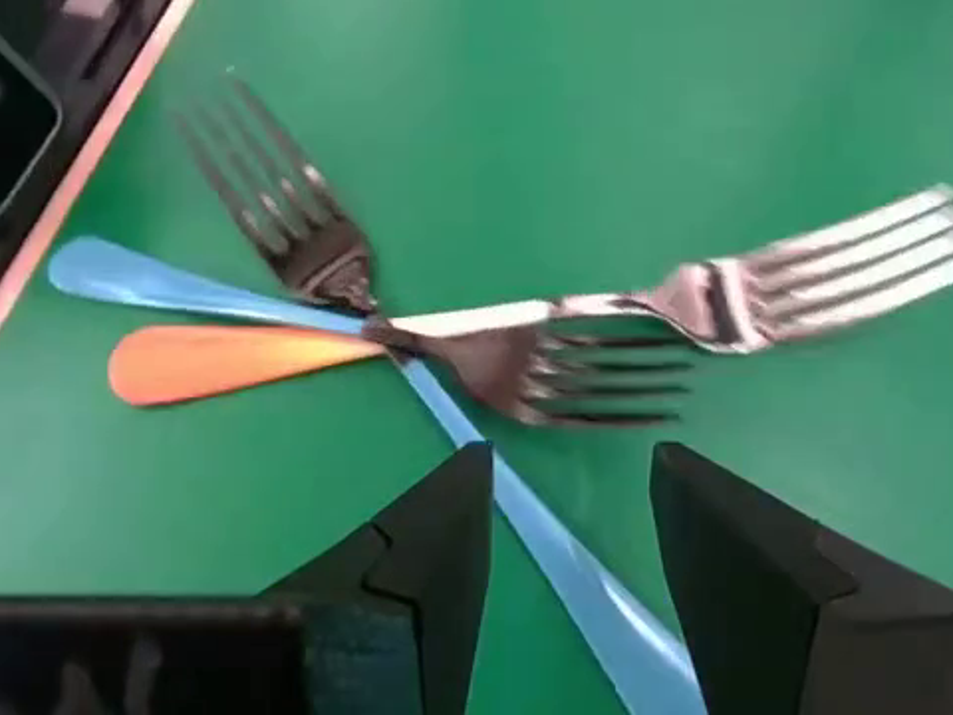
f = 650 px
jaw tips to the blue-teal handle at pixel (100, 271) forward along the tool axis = 8.7 cm
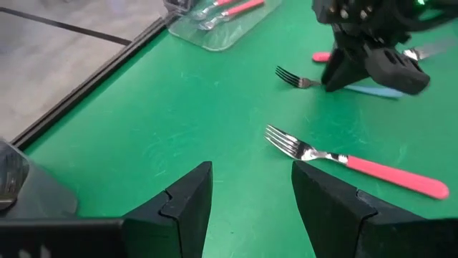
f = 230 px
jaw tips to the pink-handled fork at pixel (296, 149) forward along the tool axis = 15.6 cm
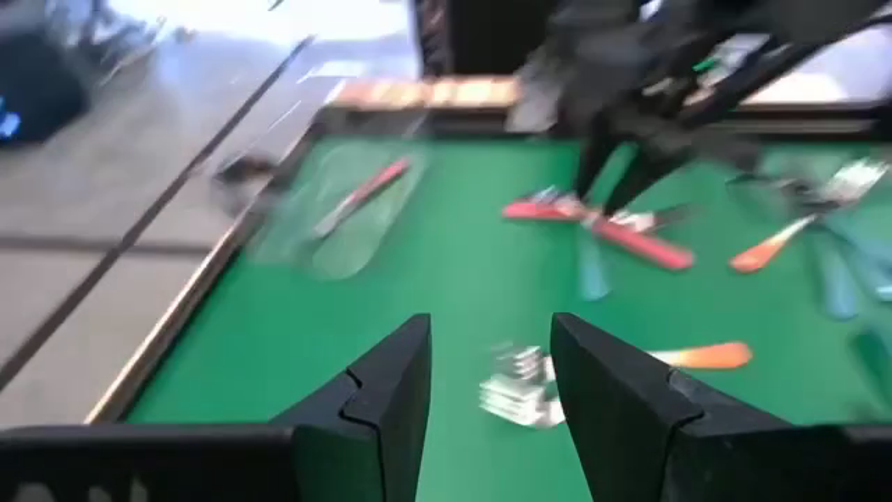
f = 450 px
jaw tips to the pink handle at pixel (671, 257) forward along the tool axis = 30.6 cm
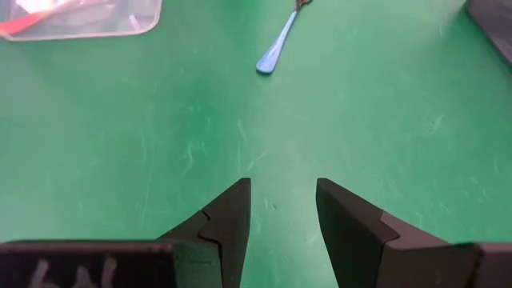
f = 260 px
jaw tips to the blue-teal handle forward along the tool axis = 18.2 cm
